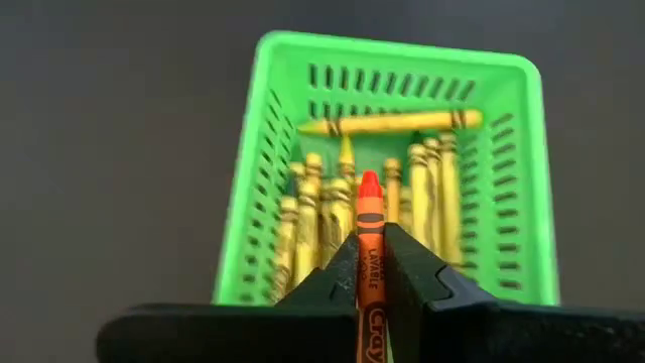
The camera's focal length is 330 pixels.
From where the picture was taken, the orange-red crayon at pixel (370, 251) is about 8.8 cm away.
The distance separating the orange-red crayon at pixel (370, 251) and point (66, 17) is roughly 23.6 cm.
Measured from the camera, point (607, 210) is 17.3 cm away.
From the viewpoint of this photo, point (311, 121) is 16.9 cm away.
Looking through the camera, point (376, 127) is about 16.1 cm away.
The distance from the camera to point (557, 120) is 18.6 cm.
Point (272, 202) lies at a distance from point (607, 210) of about 17.7 cm.
